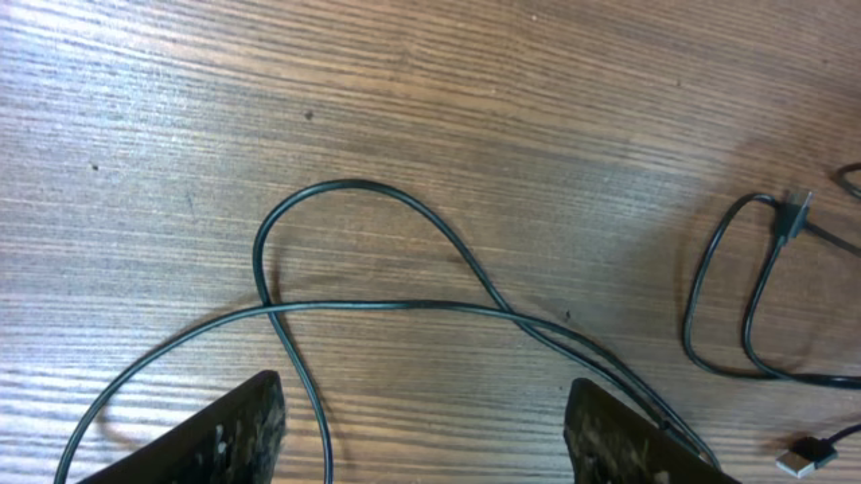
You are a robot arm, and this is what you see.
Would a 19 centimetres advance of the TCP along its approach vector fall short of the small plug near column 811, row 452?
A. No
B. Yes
A. No
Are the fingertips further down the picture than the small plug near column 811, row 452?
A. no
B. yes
A. no
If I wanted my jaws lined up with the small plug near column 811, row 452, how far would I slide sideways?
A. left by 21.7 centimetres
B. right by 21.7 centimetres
B. right by 21.7 centimetres
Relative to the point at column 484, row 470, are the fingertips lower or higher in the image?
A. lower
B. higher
B. higher
